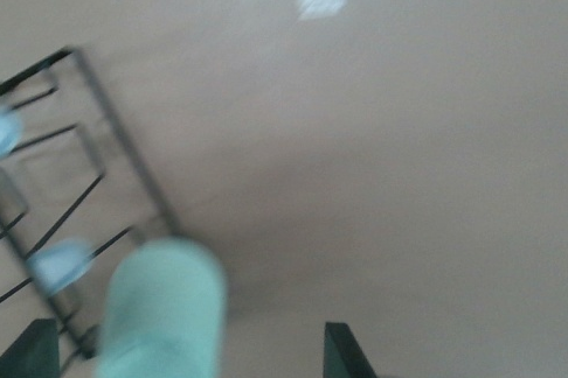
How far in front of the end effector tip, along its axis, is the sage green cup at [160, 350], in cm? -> 6.3
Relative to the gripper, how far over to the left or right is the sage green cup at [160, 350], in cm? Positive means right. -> -2.2
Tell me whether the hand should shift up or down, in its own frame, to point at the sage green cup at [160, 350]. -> down
